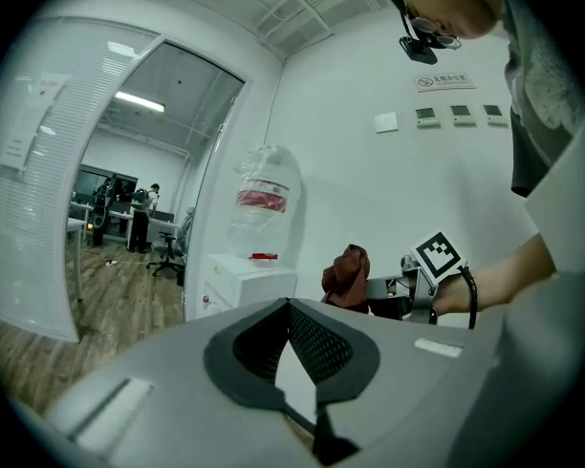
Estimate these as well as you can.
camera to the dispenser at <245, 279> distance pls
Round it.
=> Somewhere near 39 centimeters.
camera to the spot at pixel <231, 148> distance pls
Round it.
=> Somewhere near 94 centimeters.
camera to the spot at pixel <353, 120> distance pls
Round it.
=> Somewhere near 51 centimeters.
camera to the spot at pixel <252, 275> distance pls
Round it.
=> Somewhere near 42 centimeters.
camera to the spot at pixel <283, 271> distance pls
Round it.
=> Somewhere near 54 centimeters.
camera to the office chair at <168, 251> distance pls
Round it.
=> Somewhere near 187 centimeters.
